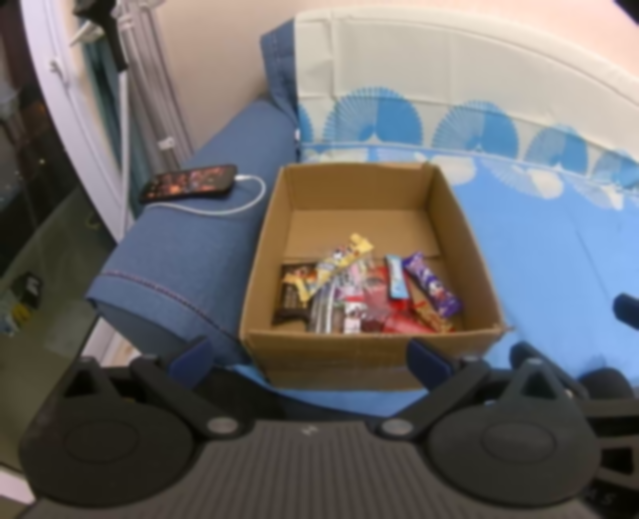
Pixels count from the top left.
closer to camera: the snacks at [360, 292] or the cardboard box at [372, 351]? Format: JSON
{"answer": "cardboard box"}

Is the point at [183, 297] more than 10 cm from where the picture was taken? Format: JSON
{"answer": true}

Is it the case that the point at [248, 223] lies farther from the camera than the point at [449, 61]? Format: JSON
{"answer": false}

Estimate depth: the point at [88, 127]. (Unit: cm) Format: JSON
{"answer_cm": 74}

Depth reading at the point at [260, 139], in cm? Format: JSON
{"answer_cm": 59}

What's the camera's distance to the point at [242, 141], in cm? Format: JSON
{"answer_cm": 57}

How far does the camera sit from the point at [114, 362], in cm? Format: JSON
{"answer_cm": 89}

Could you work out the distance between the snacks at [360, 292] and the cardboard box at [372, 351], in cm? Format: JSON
{"answer_cm": 13}

